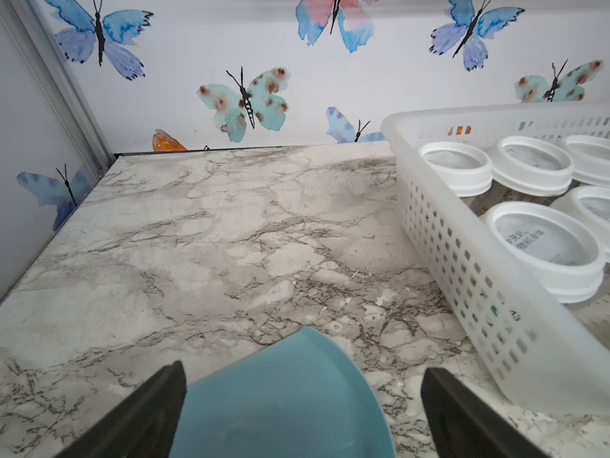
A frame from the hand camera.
### Which do the jaws come closer to, the blue scoop or the white-rimmed cup seen at (558, 249)?
the blue scoop

### How much farther forward along the tool axis is the white basket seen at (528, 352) than the fingertips?
2.8 cm

### Is the white basket right of the gripper or left of it?
right

